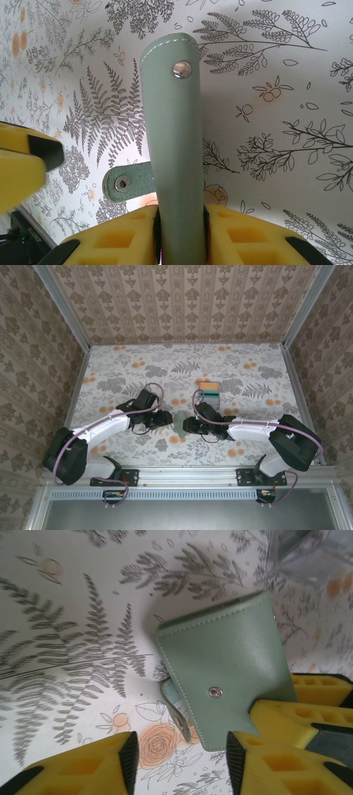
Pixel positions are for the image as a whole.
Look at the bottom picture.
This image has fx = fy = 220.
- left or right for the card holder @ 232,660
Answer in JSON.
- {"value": "right"}
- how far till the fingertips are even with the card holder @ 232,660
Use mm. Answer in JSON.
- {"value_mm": 49}
